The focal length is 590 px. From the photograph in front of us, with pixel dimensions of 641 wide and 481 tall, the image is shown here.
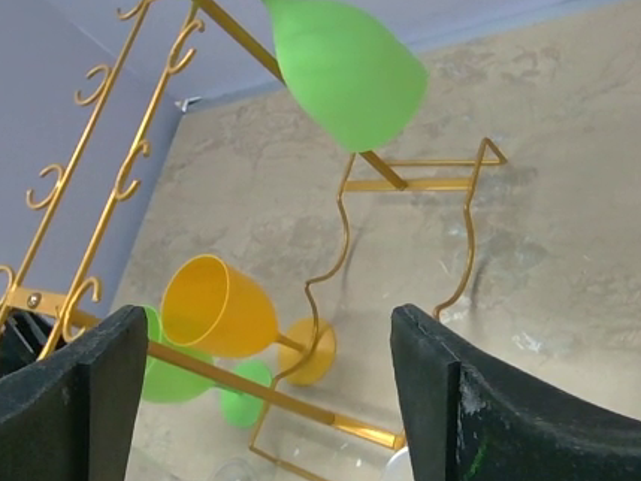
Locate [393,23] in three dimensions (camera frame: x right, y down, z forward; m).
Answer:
(0.089, -0.267, 0.736)

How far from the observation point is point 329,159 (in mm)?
727

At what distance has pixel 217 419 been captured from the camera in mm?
648

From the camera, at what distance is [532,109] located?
58.9 centimetres

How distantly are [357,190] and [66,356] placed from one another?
1.898 feet

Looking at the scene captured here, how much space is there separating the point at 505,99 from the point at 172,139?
60.5cm

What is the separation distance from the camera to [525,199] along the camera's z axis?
55.2 cm

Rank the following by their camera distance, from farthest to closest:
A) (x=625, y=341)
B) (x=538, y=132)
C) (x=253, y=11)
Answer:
1. (x=253, y=11)
2. (x=538, y=132)
3. (x=625, y=341)

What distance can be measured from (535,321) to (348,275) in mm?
202

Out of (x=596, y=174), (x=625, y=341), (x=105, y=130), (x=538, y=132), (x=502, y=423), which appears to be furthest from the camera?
(x=105, y=130)

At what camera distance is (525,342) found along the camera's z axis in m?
0.494

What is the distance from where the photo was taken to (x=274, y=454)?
1.917ft

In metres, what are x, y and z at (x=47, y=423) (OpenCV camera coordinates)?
(-0.039, 0.026, 0.081)

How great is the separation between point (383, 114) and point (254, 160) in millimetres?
429

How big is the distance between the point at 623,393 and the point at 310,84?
0.315m

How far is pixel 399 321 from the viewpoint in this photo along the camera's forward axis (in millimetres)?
143

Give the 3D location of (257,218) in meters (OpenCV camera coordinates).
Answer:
(-0.082, -0.028, 0.756)

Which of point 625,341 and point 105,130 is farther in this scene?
point 105,130

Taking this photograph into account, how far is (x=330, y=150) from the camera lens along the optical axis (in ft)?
2.405

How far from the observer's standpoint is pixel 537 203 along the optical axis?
1.779 ft

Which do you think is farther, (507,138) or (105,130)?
(105,130)

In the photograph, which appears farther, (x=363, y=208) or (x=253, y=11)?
(x=253, y=11)

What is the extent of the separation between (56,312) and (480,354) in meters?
0.251
